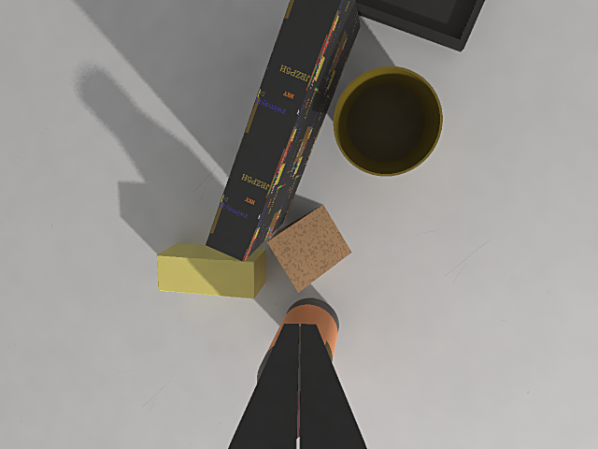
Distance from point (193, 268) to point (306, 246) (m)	0.090
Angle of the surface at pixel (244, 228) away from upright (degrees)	90
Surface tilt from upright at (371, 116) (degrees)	90
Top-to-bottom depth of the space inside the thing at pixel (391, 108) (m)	0.092
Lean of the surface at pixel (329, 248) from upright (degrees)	49
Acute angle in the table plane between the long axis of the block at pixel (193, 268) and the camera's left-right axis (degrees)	1
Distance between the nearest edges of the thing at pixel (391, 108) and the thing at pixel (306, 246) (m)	0.049
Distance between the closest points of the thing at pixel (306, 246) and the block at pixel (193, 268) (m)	0.017
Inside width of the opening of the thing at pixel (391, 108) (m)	0.058
